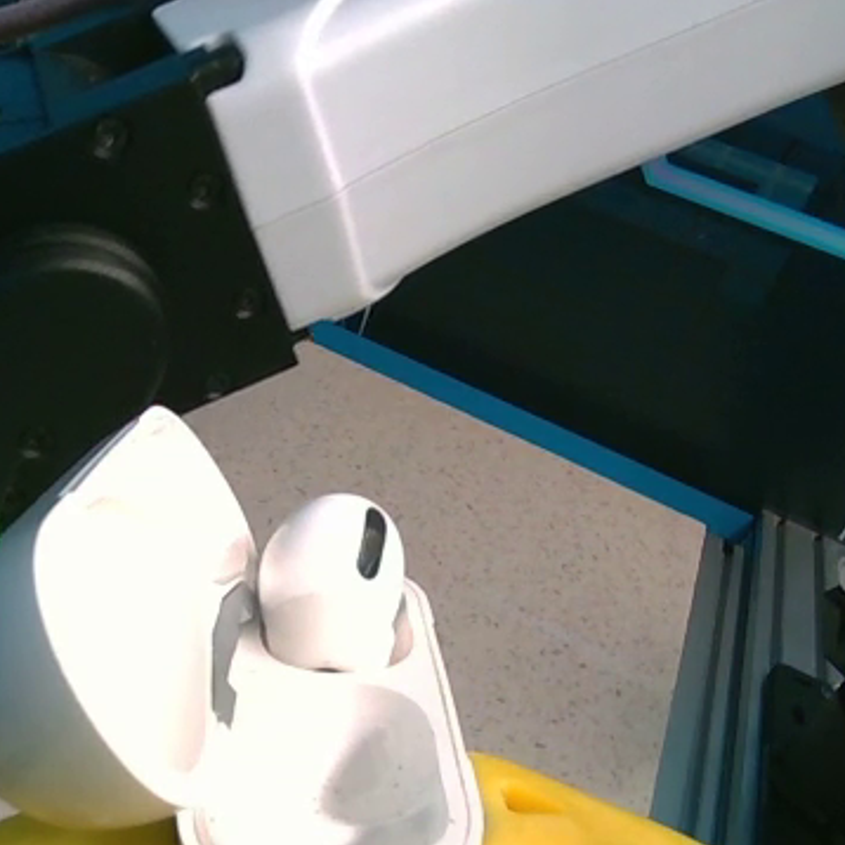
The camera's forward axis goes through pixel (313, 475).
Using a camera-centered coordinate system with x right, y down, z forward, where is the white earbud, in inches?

(0.1, 0.3, 3.1)

